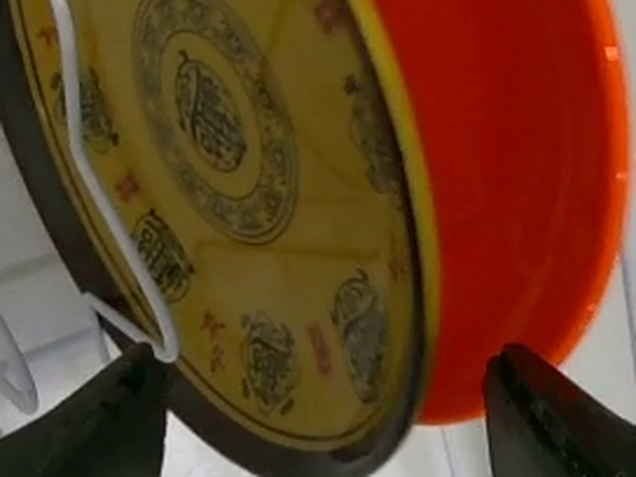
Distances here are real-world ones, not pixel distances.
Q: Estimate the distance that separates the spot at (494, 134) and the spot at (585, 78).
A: about 2.1 cm
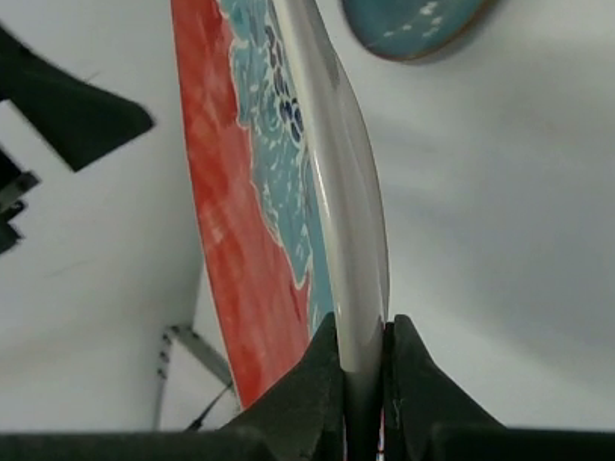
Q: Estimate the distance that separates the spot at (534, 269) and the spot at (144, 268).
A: about 63.7 cm
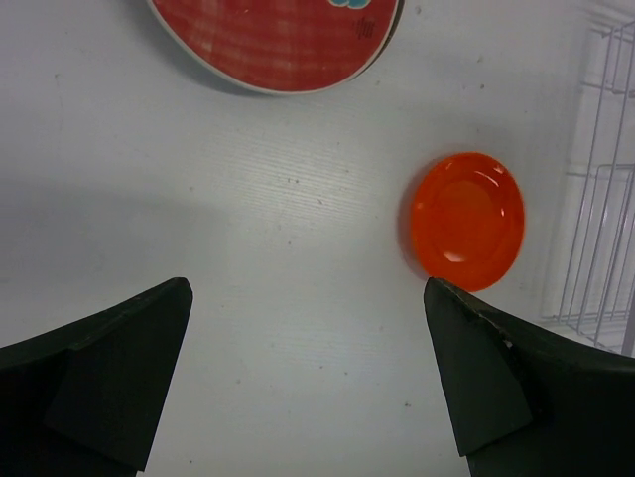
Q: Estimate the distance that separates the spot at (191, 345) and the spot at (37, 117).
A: about 21.8 cm
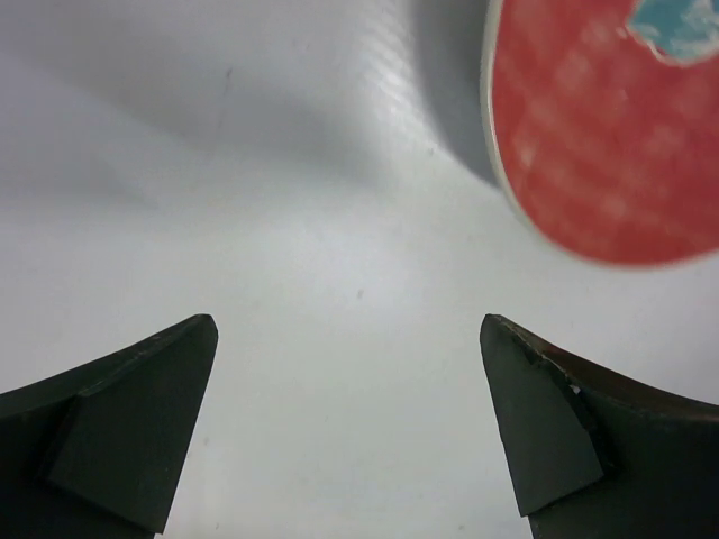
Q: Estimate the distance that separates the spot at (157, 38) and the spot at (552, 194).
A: about 15.8 cm
